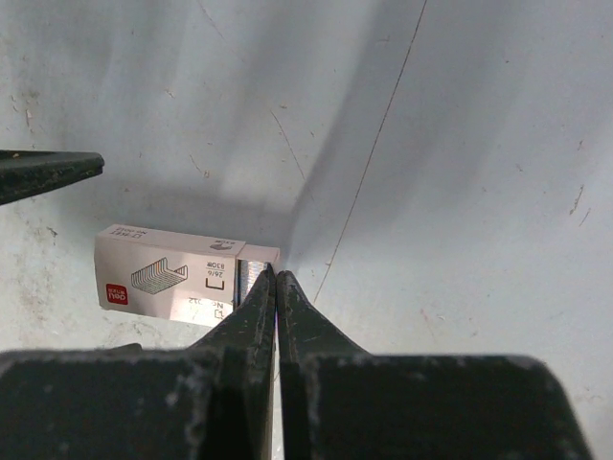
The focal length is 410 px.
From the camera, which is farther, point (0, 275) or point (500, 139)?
point (0, 275)

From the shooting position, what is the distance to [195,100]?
0.468ft

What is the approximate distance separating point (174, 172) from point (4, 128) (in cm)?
7.3

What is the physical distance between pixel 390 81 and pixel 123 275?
0.115 meters

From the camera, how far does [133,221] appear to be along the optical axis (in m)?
0.159

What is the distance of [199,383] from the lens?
0.033 metres

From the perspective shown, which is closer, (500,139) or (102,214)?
(500,139)

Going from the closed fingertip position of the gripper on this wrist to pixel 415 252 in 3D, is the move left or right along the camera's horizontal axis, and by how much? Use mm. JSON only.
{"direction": "right", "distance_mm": 50}

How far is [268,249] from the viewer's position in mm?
153

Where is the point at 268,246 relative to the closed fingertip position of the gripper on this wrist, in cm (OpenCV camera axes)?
(-0.3, -1.2, 0.7)

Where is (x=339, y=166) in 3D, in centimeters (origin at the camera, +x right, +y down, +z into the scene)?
(1.1, -2.2, 14.4)

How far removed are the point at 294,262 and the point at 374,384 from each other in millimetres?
124

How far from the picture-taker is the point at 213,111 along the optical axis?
5.63 inches

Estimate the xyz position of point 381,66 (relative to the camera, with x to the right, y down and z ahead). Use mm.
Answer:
(24, -52, 133)

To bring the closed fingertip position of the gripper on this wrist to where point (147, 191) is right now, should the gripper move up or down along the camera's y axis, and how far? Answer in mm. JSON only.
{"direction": "up", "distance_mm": 33}

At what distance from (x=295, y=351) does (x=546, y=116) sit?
110 mm

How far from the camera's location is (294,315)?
0.327 ft

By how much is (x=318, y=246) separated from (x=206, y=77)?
7.2 cm

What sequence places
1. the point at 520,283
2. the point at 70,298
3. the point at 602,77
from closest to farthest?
the point at 602,77 → the point at 520,283 → the point at 70,298

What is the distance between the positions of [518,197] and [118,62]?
145mm

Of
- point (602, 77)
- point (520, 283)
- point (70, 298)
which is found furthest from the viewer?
point (70, 298)

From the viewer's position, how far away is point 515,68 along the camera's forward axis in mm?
129

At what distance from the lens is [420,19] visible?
128mm

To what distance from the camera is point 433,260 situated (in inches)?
5.91

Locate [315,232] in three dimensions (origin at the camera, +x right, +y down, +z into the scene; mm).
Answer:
(3, 1, 152)

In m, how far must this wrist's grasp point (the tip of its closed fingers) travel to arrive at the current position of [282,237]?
0.016

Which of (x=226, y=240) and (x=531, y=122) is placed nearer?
(x=531, y=122)
